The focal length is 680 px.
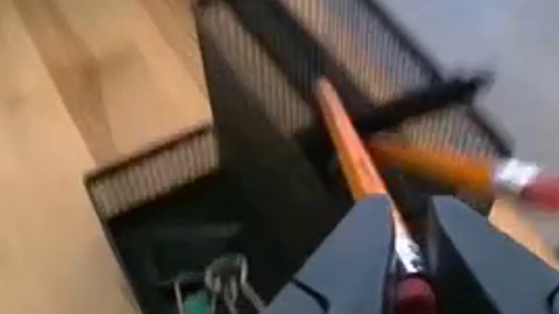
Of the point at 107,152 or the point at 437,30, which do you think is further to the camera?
the point at 437,30

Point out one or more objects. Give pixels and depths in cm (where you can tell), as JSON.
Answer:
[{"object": "orange pencil", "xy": [358, 163]}, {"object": "small clip", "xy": [217, 294], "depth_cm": 26.0}]

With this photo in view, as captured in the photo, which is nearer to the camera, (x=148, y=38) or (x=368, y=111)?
(x=368, y=111)

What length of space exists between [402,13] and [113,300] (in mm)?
1438

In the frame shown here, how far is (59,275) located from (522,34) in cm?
148.4

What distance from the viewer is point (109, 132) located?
1.039ft

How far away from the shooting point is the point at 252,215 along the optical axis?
266 mm

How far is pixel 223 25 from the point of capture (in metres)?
0.209

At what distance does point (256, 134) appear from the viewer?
211 millimetres

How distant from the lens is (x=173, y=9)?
36.5 cm

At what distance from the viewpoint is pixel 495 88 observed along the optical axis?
1454 millimetres

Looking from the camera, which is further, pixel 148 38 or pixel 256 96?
pixel 148 38

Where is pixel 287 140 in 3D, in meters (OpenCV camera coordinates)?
(0.003, -0.005, 0.186)

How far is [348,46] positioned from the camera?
0.667 ft

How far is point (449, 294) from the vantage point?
8.4 centimetres

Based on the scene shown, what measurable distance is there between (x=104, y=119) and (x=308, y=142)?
16.1cm

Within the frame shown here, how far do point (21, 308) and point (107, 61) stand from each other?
0.425 feet

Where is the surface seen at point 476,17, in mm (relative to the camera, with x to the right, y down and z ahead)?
(483, -340, 1593)
